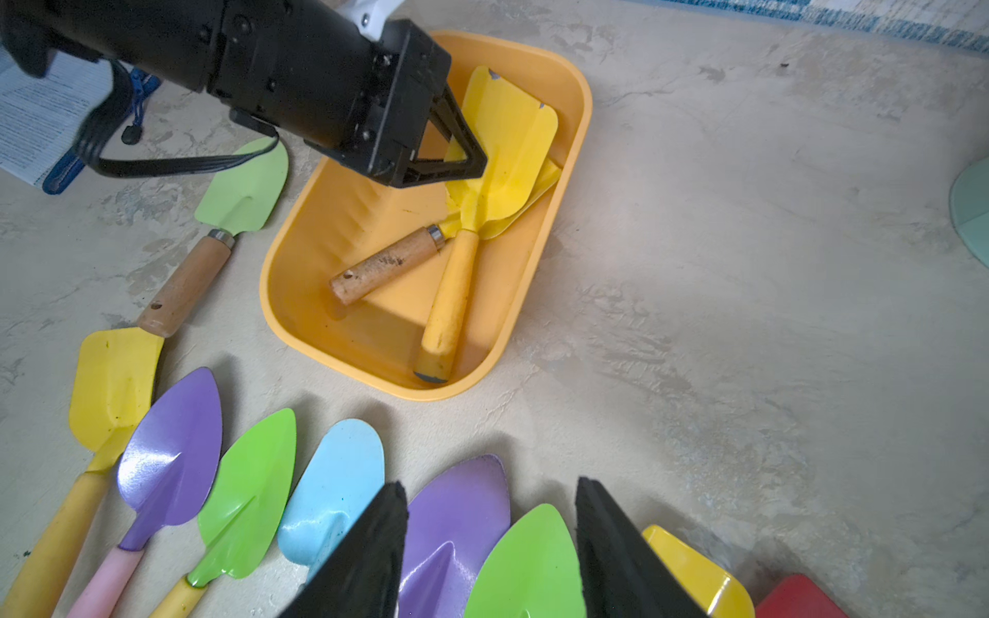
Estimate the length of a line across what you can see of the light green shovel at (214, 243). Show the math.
Physical span ~ 17.9 cm
Edges: (163, 337), (265, 153)
Apparent span = sqrt((265 - 163)**2 + (337 - 153)**2) = 210 px
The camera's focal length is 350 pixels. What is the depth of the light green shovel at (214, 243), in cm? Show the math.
Distance from the camera = focal length * physical span / apparent span = 350 * 17.9 / 210 = 29.8 cm
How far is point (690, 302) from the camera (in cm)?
26.0
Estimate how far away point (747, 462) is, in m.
0.226
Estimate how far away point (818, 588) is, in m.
0.191
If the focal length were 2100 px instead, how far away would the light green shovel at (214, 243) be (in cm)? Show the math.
Distance from the camera = focal length * physical span / apparent span = 2100 * 17.9 / 210 = 179.0 cm
